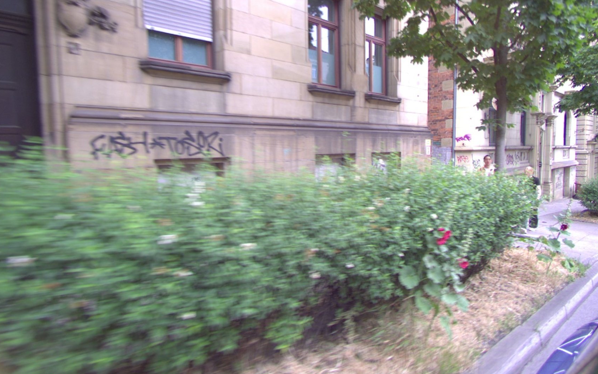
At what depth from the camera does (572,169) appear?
2052 cm

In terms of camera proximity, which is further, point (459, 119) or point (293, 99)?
point (459, 119)

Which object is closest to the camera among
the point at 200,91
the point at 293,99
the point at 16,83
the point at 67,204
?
the point at 67,204

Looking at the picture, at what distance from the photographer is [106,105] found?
408cm

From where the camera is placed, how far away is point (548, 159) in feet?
55.5

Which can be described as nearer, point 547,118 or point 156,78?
point 156,78

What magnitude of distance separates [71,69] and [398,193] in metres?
3.78

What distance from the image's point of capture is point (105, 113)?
13.2ft

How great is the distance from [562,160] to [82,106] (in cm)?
2169

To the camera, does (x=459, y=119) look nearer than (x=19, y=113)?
No

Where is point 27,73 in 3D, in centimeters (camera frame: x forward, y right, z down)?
(384, -310, -124)

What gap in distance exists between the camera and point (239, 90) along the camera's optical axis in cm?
534

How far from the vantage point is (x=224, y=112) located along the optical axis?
5172 millimetres

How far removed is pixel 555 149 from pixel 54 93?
776 inches

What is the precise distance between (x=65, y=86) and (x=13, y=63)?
0.61 meters

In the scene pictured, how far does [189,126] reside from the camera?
4.73 meters

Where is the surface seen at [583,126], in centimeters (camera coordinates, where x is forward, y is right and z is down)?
(2332, 1846, -383)

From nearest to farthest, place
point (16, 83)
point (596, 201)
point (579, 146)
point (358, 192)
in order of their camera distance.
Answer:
point (358, 192), point (16, 83), point (596, 201), point (579, 146)

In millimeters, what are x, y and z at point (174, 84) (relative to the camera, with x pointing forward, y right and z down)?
(4630, -1685, -1329)

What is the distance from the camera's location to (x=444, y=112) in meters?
11.9

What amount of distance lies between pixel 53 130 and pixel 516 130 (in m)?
15.1

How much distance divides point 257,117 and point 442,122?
8.49 metres

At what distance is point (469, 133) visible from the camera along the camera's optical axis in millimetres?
11324
